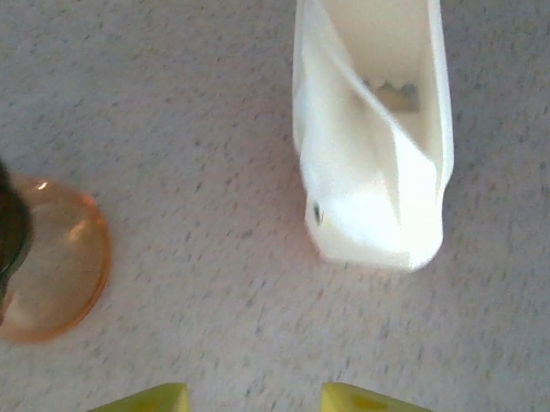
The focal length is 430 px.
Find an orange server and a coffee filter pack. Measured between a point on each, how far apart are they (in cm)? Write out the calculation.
Orange server: at (53, 268), depth ≈ 28.4 cm
Coffee filter pack: at (373, 130), depth ≈ 17.8 cm
Offset in the image plane ≈ 19.1 cm
Depth offset = 28.4 − 17.8 = 10.6 cm
Distance = √(offset in the image plane² + depth offset²) = √(19.1² + 10.6²) = 21.8 cm
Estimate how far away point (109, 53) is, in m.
0.322
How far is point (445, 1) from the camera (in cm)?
30.2
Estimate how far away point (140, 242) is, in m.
0.283
